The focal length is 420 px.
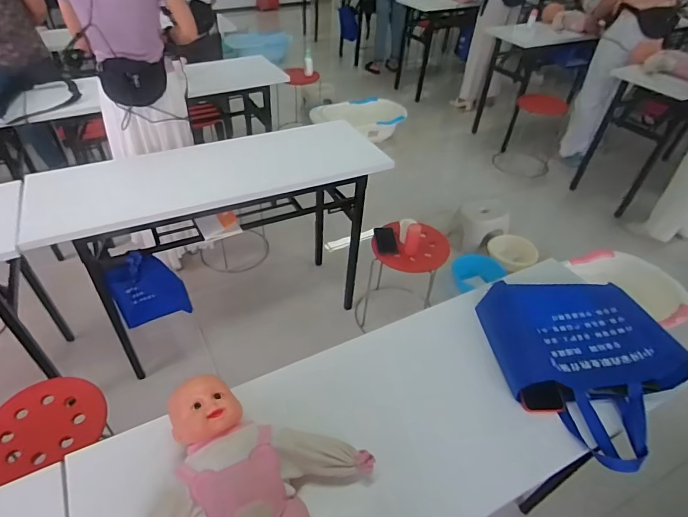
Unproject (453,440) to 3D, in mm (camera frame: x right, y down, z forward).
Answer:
(227, 378, 863)

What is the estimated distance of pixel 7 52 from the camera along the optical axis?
215.4 centimetres

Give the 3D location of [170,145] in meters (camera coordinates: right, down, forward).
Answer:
(-0.733, -0.474, 1.739)

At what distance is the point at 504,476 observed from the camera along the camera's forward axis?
2.680 ft

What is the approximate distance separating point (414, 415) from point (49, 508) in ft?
2.26

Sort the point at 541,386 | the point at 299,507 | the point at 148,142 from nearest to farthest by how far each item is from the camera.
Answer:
the point at 299,507 → the point at 541,386 → the point at 148,142

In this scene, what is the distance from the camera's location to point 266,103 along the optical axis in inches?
91.53

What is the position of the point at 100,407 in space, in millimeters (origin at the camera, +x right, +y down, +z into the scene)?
(-668, 408, 1077)

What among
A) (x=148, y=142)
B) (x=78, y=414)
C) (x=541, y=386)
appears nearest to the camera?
(x=541, y=386)

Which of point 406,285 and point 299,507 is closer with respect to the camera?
point 299,507

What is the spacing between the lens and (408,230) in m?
1.65

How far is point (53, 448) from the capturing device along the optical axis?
987 millimetres

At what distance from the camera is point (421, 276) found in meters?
2.03

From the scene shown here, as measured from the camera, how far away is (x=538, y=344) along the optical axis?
2.882 ft

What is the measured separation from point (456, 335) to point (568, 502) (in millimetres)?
916

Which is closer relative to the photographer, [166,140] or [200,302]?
[166,140]

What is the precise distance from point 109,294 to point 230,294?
1.08 meters

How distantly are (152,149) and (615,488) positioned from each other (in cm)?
207.8

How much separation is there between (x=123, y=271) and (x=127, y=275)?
0.02 meters

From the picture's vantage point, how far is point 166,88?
5.447 ft

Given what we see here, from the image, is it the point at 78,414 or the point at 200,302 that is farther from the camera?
the point at 200,302

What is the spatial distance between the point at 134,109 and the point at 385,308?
1.40m

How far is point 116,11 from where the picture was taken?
1448 millimetres
